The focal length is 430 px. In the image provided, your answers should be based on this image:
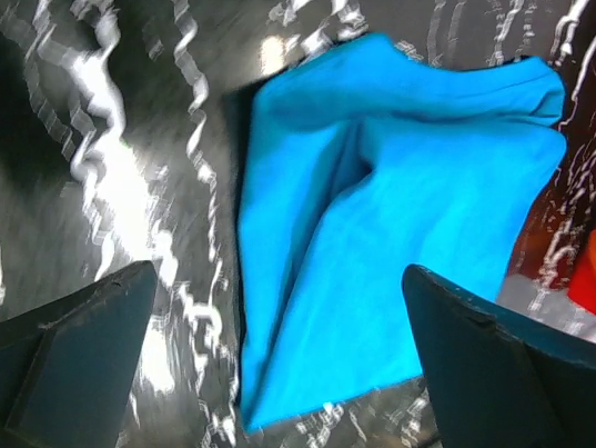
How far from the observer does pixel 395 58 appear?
0.715ft

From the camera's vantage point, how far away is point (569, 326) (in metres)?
0.62

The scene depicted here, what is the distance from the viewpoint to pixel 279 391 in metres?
0.28

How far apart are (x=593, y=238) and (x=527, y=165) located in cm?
25.7

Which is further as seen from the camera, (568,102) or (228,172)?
(568,102)

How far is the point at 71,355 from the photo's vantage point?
91 mm

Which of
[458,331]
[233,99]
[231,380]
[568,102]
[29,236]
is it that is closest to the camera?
[458,331]

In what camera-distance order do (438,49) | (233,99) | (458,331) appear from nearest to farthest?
(458,331), (233,99), (438,49)

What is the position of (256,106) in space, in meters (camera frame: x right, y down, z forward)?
(-0.018, -0.051, 0.187)

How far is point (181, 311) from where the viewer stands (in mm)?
224

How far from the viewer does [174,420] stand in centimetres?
26.0

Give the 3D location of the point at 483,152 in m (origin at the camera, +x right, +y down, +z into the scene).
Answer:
(0.109, -0.042, 0.257)

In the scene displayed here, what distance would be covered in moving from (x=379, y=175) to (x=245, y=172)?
0.213 feet

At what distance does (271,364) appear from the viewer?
26.6 cm

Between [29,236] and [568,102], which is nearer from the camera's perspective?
[29,236]

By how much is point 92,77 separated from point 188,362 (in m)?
0.16

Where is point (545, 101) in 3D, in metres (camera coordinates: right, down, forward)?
(0.174, -0.086, 0.306)

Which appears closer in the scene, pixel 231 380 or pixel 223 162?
pixel 223 162

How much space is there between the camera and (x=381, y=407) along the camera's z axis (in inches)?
16.21

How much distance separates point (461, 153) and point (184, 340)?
0.609 ft

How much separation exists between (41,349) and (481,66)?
27.6cm

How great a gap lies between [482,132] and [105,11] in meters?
0.20

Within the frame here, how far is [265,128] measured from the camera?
0.19 m
